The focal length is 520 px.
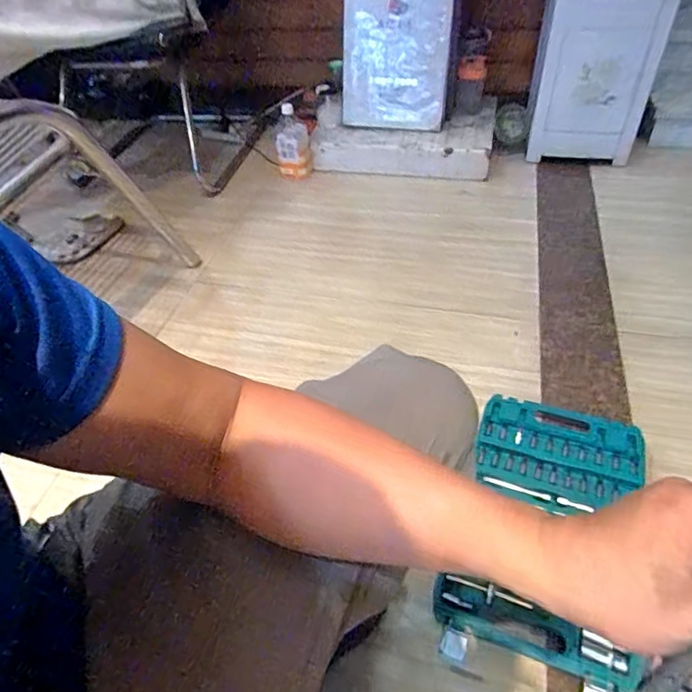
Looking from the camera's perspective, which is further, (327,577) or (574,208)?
(574,208)

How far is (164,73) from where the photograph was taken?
68.11 inches

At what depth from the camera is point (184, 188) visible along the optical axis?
149.9cm

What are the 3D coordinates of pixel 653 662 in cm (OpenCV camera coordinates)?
(37.2, 38.1, 64.4)

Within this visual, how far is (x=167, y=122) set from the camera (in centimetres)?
180.0

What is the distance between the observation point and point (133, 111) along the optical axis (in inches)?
74.60

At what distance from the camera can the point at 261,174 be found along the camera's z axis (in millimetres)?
1634

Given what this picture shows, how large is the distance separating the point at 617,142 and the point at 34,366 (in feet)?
5.504

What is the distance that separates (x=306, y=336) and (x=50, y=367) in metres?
0.870

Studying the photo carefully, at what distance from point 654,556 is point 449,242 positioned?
1133mm

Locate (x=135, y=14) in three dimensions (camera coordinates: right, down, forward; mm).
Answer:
(-458, -723, 1090)

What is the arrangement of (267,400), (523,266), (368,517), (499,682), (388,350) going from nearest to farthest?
(368,517) → (267,400) → (388,350) → (499,682) → (523,266)

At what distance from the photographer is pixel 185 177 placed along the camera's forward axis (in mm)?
1477

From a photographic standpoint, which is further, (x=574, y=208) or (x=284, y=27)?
(x=284, y=27)

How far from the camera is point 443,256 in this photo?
126.0cm

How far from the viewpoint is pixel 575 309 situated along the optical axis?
1119mm

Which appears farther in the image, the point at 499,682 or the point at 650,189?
the point at 650,189

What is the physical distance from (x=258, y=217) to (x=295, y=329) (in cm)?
47.3

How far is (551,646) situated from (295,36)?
183.4 cm

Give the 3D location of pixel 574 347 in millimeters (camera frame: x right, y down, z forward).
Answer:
(460, 2, 1044)

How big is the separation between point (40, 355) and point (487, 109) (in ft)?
5.268

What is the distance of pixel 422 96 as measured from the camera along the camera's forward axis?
1456 mm

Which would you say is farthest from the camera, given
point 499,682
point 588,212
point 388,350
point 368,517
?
point 588,212
